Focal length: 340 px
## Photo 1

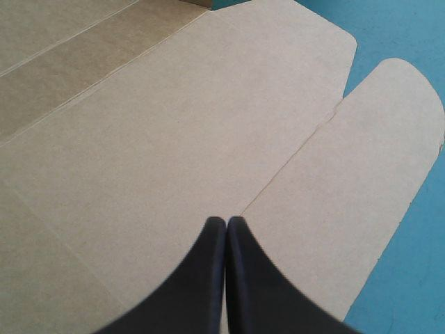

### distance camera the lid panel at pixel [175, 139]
Around 31.1 centimetres.

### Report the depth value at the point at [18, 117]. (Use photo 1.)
Its depth is about 31.6 centimetres.

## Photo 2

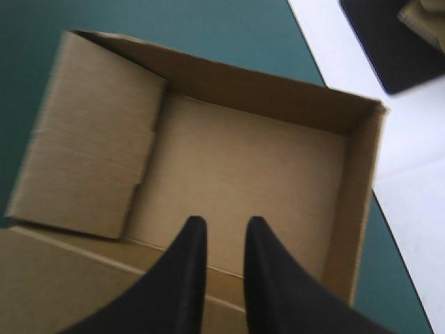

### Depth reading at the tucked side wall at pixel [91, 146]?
32.0 centimetres.

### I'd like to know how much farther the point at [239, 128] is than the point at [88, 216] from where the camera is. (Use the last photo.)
7.8 centimetres, approximately.

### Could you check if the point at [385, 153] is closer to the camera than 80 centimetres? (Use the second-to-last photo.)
Yep.

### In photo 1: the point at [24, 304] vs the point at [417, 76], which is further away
Looks like the point at [417, 76].

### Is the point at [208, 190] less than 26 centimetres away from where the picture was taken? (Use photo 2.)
Nope.

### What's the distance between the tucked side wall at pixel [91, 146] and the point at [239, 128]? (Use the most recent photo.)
Close to 16.4 centimetres.

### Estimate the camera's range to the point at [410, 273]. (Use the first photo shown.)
About 25.3 centimetres.

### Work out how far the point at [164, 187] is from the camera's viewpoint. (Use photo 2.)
39.3 centimetres from the camera.

